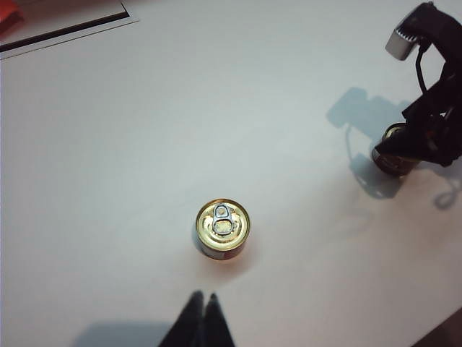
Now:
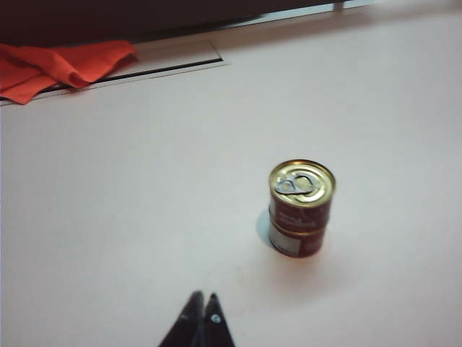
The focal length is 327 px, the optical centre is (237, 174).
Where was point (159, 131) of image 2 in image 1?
[68, 129]
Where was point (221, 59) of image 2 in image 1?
[128, 14]
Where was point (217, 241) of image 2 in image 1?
[150, 262]
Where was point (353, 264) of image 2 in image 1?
[271, 268]
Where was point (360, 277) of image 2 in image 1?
[277, 280]
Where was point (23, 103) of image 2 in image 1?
out of view
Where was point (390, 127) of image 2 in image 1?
[307, 110]
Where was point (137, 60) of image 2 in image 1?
[23, 19]
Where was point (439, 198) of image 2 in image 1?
[344, 190]
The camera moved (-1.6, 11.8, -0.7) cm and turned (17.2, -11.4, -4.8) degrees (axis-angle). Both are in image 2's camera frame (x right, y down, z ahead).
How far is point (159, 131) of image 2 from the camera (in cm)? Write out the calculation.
Match in image 1: (68, 129)
Lens distortion: small
Corrected for the turn = (68, 129) rotated by (-17.2, 11.4, 4.8) degrees = (144, 217)
Parallax in y = 217 − 131 = 86 px
Pixels from centre = 217 − 174 = 43 px
Depth = (focal length × move down − pixels from centre × move ahead) / parallax = (327 × 11.8 − 43 × (-0.7)) / 86 = (3858.6 − (-30.1)) / 86 = 3888.7 / 86 = 45.2 cm
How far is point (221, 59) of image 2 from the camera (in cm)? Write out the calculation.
Match in image 1: (128, 14)
Lens distortion: small
Corrected for the turn = (128, 14) rotated by (-17.2, 11.4, 4.8) degrees = (212, 122)
Parallax in y = 122 − 59 = 63 px
Pixels from centre = 122 − 174 = -52 px
Depth = (focal length × move down − pixels from centre × move ahead) / parallax = (327 × 11.8 − (-52) × (-0.7)) / 63 = (3858.6 − 36.4) / 63 = 3822.2 / 63 = 60.7 cm
